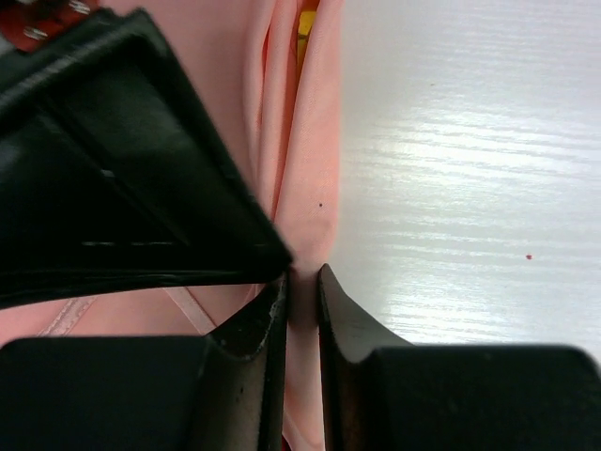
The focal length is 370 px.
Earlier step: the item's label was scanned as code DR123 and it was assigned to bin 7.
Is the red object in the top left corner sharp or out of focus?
Out of focus
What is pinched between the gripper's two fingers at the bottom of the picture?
The gripper is pinching a fold of pink fabric.
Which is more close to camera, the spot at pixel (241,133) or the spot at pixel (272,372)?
the spot at pixel (272,372)
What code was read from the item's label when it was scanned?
DR123
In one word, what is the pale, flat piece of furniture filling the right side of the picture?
Table
